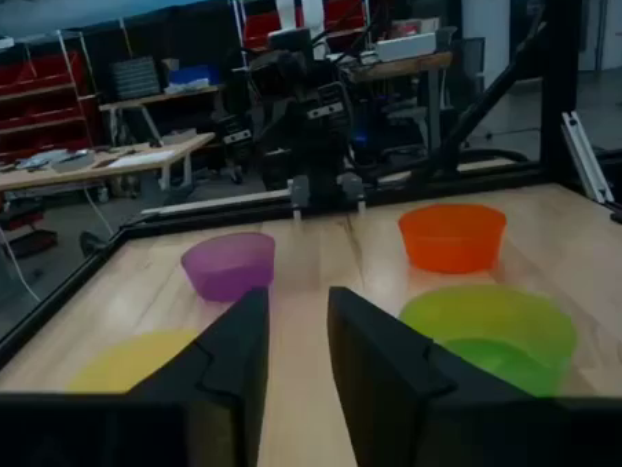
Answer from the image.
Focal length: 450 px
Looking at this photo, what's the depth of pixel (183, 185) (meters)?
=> The camera is separated from pixel (183, 185) by 3.496 meters.
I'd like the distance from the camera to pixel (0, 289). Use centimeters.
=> Pixel (0, 289) appears at a camera distance of 283.7 centimeters.
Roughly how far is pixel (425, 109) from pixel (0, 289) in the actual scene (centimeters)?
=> The direct distance between pixel (425, 109) and pixel (0, 289) works out to 301.8 centimeters.
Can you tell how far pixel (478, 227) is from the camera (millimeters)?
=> The z-distance from the camera to pixel (478, 227) is 539 millimeters.
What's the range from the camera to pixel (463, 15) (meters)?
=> The depth of pixel (463, 15) is 4.786 meters.
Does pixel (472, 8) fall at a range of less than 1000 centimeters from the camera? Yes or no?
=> yes
